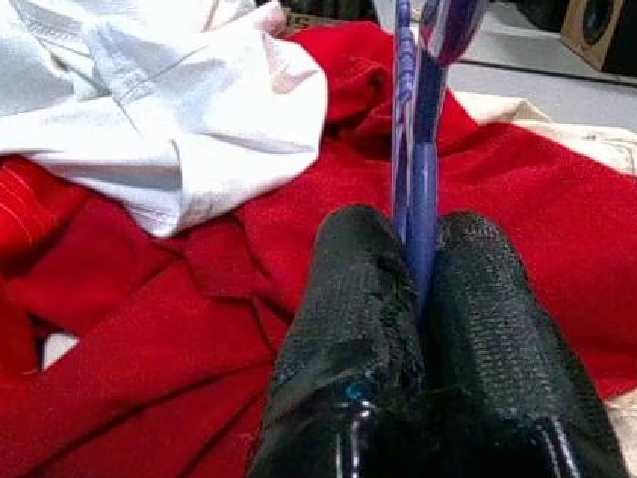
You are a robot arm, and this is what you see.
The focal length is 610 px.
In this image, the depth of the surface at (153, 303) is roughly 25.8 cm.
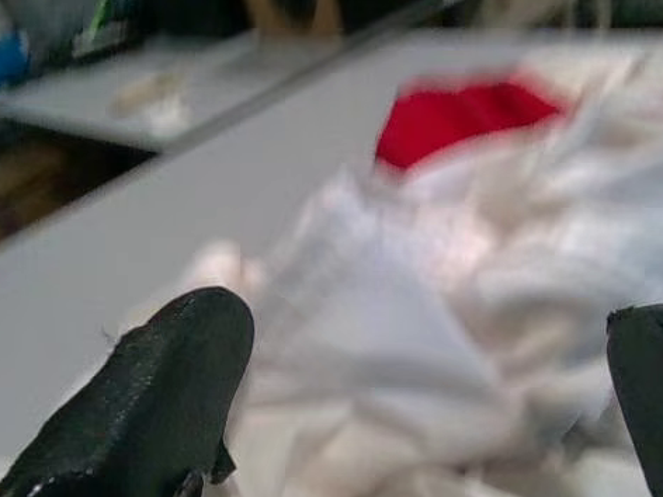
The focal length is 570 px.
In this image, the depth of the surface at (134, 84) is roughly 84.9 cm.
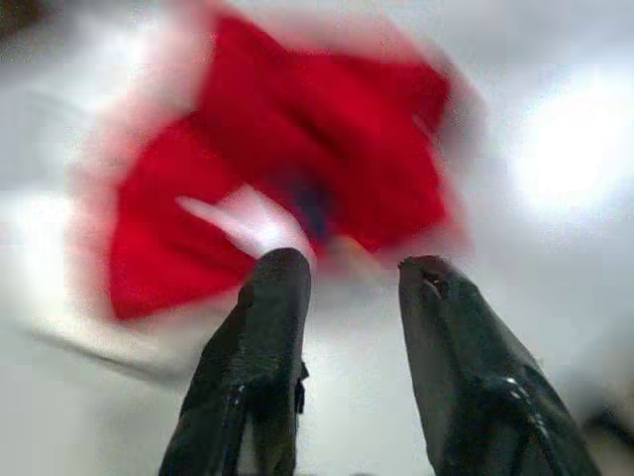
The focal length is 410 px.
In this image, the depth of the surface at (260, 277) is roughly 8.0 cm.
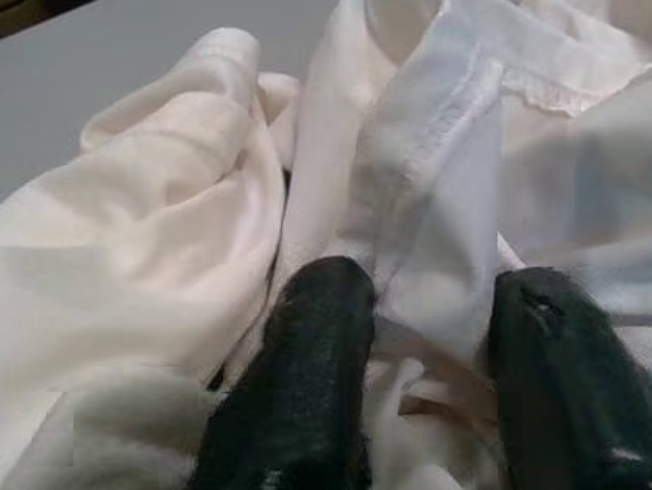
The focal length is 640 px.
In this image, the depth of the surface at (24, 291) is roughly 10.8 cm.
